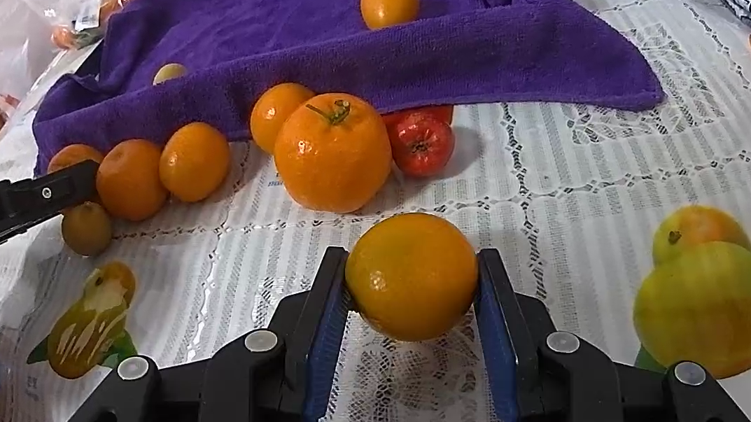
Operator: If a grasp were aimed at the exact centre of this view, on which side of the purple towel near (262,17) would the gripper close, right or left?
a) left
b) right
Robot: b)
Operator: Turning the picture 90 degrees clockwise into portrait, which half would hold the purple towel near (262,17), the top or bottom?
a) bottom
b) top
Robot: b)
